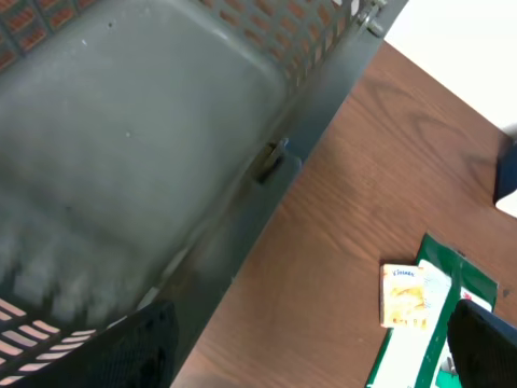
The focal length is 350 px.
(1) Is the package located at <414, 362> less than 10 inches from where the fingers end?
Solution: No
